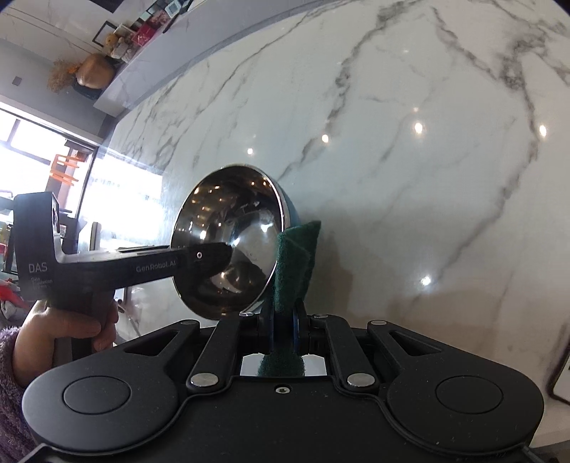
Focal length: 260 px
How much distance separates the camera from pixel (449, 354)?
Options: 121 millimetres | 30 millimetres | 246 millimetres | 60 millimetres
60 millimetres

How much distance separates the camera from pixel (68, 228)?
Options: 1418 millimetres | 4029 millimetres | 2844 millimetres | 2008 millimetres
2008 millimetres

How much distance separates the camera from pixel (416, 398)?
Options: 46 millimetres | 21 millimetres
46 millimetres

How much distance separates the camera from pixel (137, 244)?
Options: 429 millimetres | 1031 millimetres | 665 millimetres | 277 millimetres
429 millimetres

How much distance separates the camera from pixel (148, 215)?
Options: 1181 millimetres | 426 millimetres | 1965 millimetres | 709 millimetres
426 millimetres

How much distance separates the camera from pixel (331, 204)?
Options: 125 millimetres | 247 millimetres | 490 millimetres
247 millimetres

